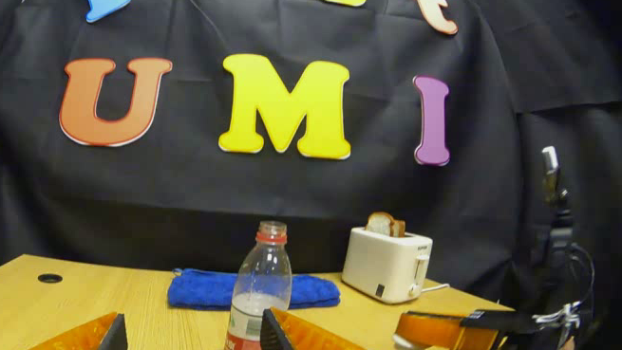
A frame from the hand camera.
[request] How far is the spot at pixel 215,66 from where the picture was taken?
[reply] Approximately 70.7 centimeters.
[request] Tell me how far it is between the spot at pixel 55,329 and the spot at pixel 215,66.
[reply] It's about 73.9 centimeters.
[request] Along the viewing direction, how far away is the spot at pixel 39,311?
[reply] It's 26.0 centimeters away.
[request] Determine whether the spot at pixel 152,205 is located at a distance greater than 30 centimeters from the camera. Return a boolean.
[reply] true
